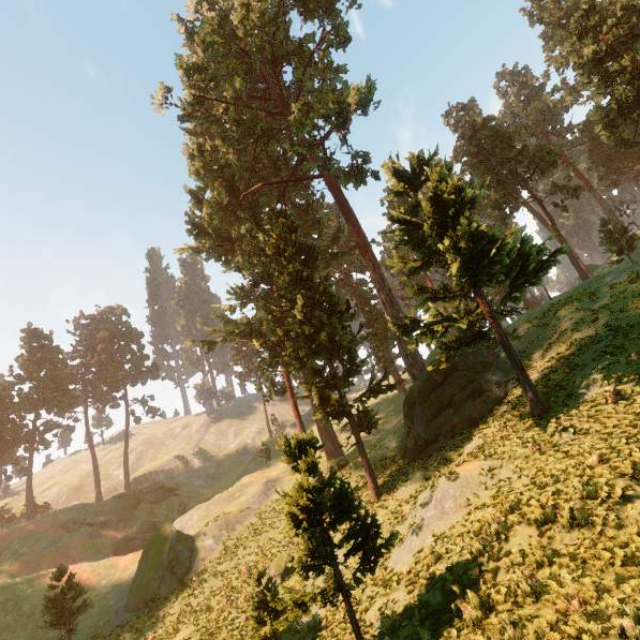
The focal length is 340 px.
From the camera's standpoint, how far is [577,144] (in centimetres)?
5977

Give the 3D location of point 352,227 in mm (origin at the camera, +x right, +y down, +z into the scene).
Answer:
(2990, -8489, 31516)

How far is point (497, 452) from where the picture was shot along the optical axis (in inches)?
587

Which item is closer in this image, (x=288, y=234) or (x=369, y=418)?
(x=369, y=418)

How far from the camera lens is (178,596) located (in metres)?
24.4

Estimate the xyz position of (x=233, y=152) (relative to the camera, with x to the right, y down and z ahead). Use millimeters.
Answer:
(-8585, -16617, 34216)

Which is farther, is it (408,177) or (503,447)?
(408,177)

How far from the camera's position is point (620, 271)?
26.4 m

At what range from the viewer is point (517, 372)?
55.6 feet

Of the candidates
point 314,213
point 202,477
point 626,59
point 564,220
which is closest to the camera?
point 626,59

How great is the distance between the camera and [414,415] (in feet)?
86.4

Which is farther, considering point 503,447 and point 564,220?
point 564,220

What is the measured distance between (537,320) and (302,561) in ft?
98.7

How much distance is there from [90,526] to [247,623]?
1684 inches

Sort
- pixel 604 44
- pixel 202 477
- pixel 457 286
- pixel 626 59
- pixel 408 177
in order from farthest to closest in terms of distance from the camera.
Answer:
pixel 202 477 > pixel 604 44 > pixel 626 59 > pixel 408 177 > pixel 457 286

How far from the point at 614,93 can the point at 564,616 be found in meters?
34.2

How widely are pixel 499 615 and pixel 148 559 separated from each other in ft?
103

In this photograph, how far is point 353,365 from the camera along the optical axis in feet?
80.9

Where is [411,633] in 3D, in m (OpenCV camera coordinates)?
(2.46, 8.42, 9.18)

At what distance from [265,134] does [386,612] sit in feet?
132

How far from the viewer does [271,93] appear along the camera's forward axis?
37.8 meters

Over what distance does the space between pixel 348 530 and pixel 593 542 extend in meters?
6.05

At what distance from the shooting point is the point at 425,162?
20.5 m
